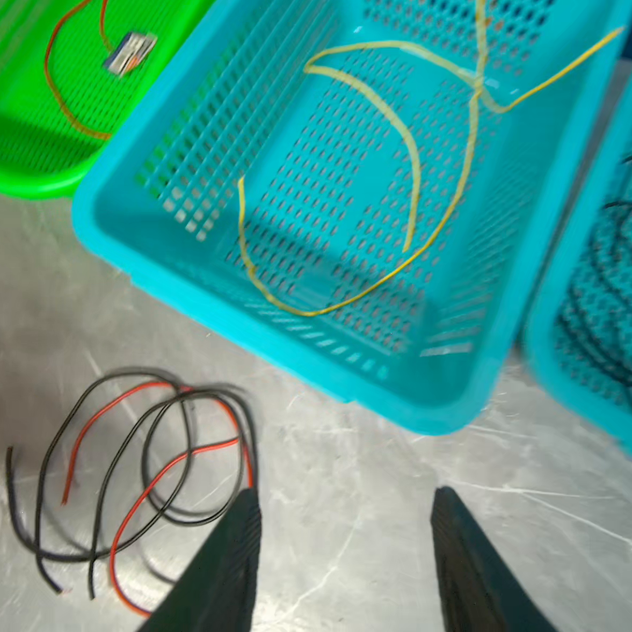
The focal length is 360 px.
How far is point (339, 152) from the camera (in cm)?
34.5
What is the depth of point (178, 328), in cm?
30.8
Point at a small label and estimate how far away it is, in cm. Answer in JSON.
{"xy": [137, 44], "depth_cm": 38.4}
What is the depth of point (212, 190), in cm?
30.0
